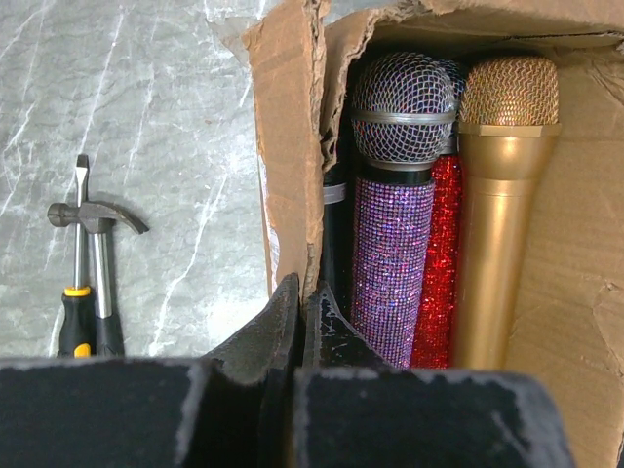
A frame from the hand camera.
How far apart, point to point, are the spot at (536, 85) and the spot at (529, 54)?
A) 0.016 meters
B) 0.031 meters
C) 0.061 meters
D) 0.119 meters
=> A) 0.016 meters
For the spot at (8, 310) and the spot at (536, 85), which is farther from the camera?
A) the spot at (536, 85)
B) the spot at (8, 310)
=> B) the spot at (8, 310)
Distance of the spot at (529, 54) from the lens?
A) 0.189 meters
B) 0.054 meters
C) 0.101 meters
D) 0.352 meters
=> A) 0.189 meters
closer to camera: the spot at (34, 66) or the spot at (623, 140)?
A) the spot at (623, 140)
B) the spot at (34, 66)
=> A) the spot at (623, 140)
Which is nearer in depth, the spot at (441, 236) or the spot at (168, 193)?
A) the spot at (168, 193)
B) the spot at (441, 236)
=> B) the spot at (441, 236)
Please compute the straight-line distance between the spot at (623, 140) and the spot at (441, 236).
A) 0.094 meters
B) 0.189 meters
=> A) 0.094 meters
